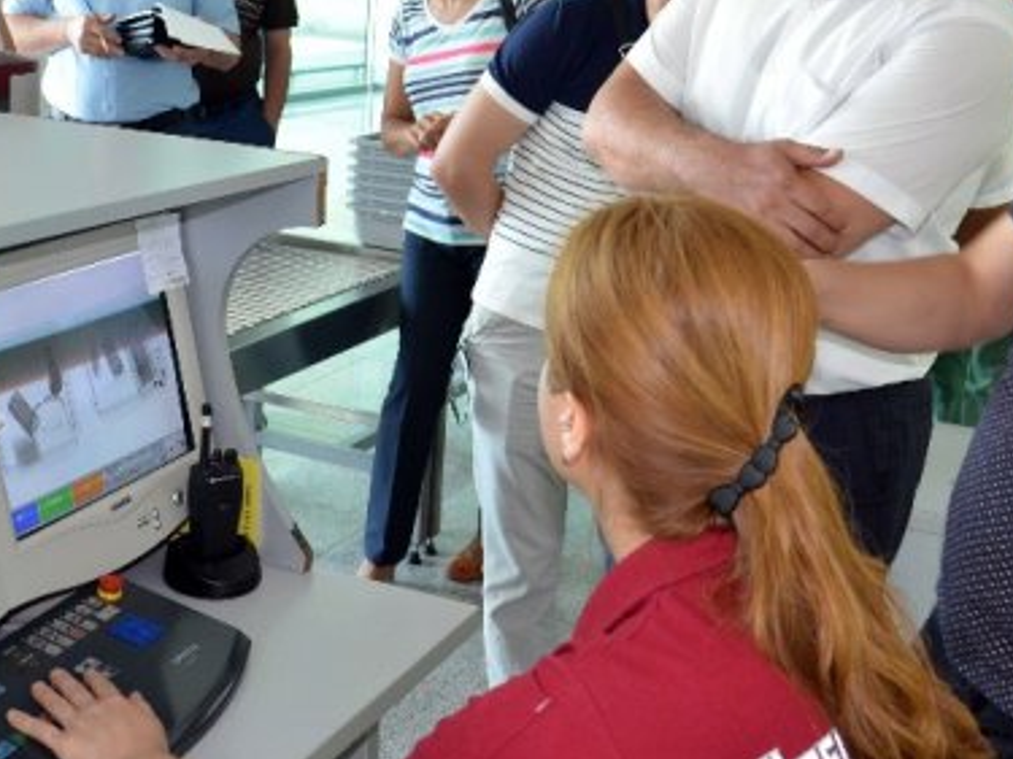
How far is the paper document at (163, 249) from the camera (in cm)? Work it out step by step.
Edges: (155, 216), (168, 292)
Real size ≈ 9.0 cm
Size in the image = √((168 − 155)² + (292 − 216)²) = 77 px
Focal length ≈ 1390 px
Distance from the camera = focal length × real size / size in the image = 1390 × 9.0 / 77 = 162.5 cm
